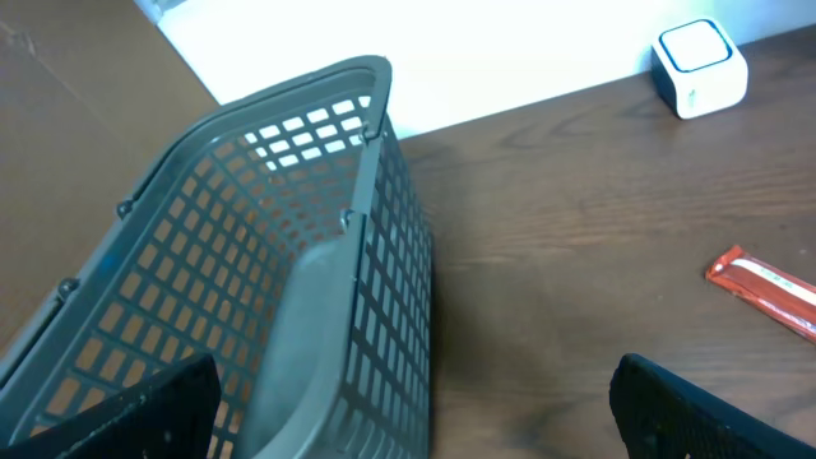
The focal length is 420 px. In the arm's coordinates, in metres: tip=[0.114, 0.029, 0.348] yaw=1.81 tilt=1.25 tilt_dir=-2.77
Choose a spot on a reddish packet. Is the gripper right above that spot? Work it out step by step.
Reddish packet: pixel (780, 293)
Where the gripper would land: below the picture
Offset right in the picture ≈ 0.244 m
Offset up in the picture ≈ 0.182 m
Picture right, in the arm's axes = (cos(yaw), sin(yaw)) = (cos(1.81), sin(1.81)) = (-0.237, 0.972)
Picture up, in the arm's axes = (-sin(yaw), cos(yaw)) = (-0.972, -0.237)
Move = offset right × picture right + offset up × picture up = 0.244 × (-0.237, 0.972) + 0.182 × (-0.972, -0.237) = (-0.235, 0.194) m
Goal = tip + move = (0.114, 0.029) + (-0.235, 0.194) = (-0.121, 0.223) m
Distance to move = √((-0.235)² + 0.194²) = 0.305 m
Lined up (within 0.02 m)? 0.305 ≥ 0.02, so no
